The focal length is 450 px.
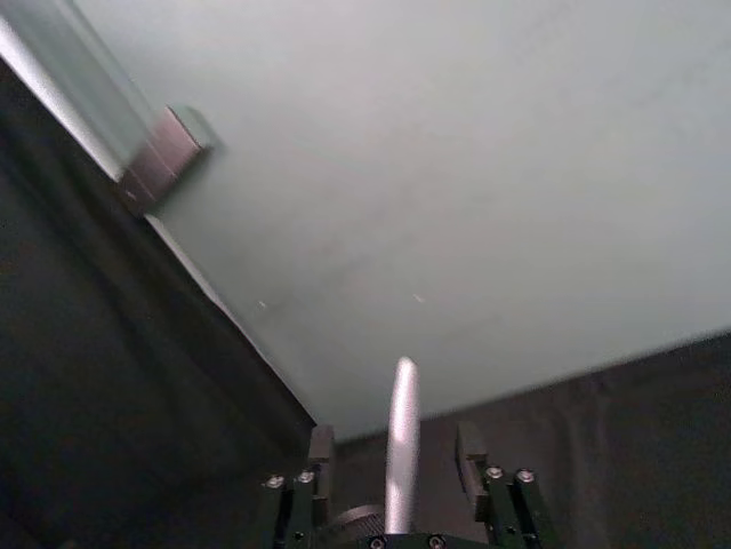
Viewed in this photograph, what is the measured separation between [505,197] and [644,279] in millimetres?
227

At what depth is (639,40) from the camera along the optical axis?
0.523 metres

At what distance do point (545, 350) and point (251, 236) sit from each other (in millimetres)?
579

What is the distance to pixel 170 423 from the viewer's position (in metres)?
0.928

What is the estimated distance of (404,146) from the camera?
2.260ft

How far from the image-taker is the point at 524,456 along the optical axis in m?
0.357

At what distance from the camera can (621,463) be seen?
0.297 meters

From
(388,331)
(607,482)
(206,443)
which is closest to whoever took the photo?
(607,482)

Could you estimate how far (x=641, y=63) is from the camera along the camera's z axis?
20.92 inches

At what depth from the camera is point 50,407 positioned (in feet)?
2.704

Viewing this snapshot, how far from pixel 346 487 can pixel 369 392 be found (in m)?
0.474

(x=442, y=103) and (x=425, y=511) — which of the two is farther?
(x=442, y=103)

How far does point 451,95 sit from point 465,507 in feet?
1.699

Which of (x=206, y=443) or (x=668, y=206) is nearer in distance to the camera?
(x=668, y=206)

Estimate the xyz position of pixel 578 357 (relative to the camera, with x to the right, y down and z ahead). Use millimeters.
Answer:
(346, 133, 724)

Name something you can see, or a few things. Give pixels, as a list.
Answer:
- handle (401,456)

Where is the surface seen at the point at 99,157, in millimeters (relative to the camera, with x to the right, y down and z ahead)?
(-555, -247, 934)

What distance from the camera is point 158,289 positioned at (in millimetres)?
950
